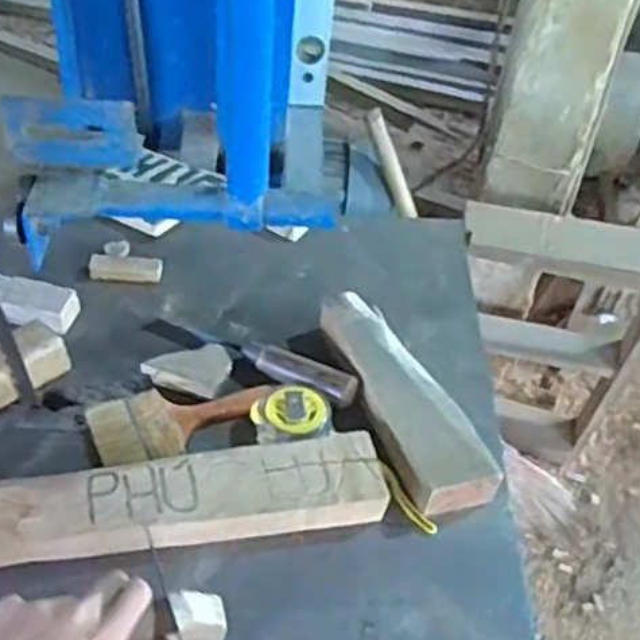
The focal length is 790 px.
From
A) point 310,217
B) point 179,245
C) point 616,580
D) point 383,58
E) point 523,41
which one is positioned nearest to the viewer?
point 310,217

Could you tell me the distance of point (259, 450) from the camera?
0.67 m

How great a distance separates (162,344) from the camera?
81.7cm

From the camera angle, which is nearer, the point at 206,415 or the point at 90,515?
the point at 90,515

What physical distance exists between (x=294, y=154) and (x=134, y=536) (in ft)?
2.00

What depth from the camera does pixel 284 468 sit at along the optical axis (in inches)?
25.89

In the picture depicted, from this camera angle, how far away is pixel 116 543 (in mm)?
608

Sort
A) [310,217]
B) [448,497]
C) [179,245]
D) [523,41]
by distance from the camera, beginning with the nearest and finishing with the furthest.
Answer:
[310,217] → [448,497] → [179,245] → [523,41]

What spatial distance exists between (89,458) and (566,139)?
1.00 metres

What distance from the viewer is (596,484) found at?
1.67 metres

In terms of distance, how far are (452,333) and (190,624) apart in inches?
18.20

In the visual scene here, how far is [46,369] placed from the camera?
0.73 metres

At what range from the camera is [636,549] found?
5.197ft

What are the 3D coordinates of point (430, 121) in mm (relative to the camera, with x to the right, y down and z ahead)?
(319, -588, 2566)

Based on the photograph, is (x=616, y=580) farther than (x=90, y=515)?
Yes

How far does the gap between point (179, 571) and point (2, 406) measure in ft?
0.80

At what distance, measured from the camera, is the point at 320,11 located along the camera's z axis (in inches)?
42.91

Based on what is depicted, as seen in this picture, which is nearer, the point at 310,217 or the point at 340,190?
the point at 310,217

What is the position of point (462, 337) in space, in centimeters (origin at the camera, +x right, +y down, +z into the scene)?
(14.3, 2.1, 84.6)

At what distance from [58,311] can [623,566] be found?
1226 millimetres

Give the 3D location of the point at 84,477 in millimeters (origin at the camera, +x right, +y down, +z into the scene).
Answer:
(-195, 130, 626)

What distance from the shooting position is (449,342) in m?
0.83

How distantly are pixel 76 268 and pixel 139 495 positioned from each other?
333 millimetres
